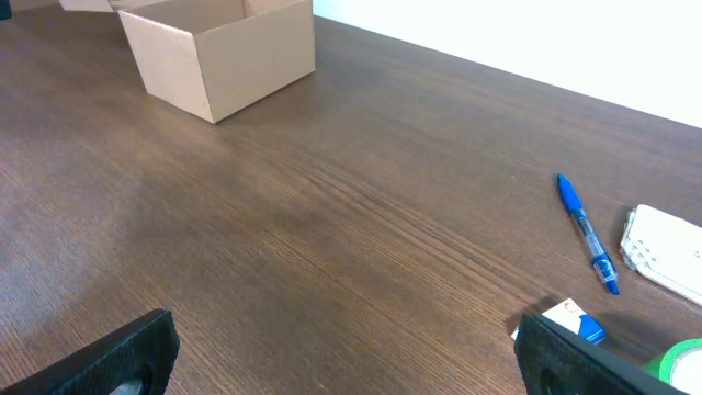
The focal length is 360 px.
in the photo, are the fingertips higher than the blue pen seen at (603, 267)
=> no
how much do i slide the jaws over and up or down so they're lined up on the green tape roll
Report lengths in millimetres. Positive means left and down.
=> (-171, +88)
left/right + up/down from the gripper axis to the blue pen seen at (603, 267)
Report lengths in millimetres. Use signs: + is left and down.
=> (-204, +98)
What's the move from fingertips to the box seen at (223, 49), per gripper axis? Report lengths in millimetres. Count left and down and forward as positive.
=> (+139, -56, +345)
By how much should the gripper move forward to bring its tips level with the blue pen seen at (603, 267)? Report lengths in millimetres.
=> 163
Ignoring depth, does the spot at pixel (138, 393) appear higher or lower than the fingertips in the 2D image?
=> lower
